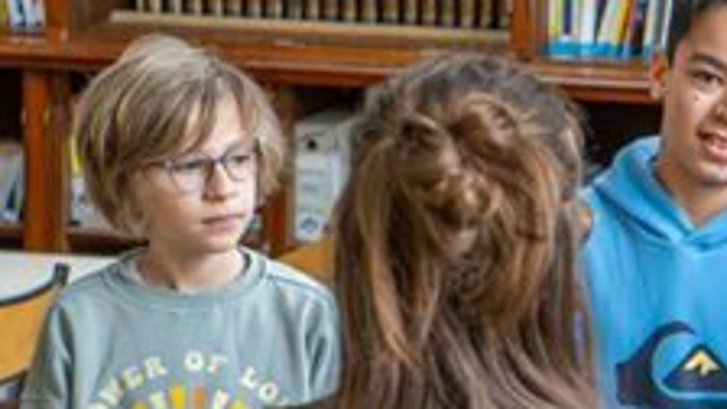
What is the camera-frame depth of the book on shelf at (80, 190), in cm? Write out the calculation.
Opposite edges: (70, 137), (110, 233)
True size across the view ≈ 23.2 cm
Apparent size = √((110 − 70)² + (233 − 137)²) = 104 px
Focal length ≈ 2760 px
Distance from the camera = focal length × true size / apparent size = 2760 × 23.2 / 104 = 615.7 cm
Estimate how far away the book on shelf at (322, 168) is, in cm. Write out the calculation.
Opposite edges: (324, 111), (312, 241)
True size across the view ≈ 29.0 cm
Apparent size = √((324 − 312)² + (241 − 111)²) = 131 px
Distance from the camera = focal length × true size / apparent size = 2760 × 29.0 / 131 = 611.0 cm
